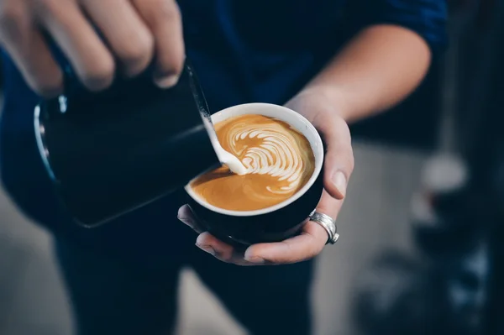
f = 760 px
Question: How far is the black milk pitcher seen at (x=123, y=143) from me, looking through this camera, in centimetres? Format: JSON
Answer: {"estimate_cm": 42.6}

Question: How far is the white cup interior from me, looking through this camera, in centimetres? Format: JSON
Answer: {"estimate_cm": 52.8}

Question: How far is the spot at pixel (x=127, y=28) from me, looking through this camera, in centimetres? Format: JSON
Answer: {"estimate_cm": 39.2}

Question: How far is the silver ring from me, looking through this camera, in centimetres? Format: JSON
Answer: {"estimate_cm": 51.8}

Question: How far is the spot at pixel (x=83, y=44) from me, looking through this camera, in centimetres? Format: JSON
Answer: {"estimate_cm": 38.7}

Question: How far is the spot at pixel (x=210, y=154) from me, looking through this camera, in centimetres? Format: JSON
Answer: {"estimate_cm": 44.9}

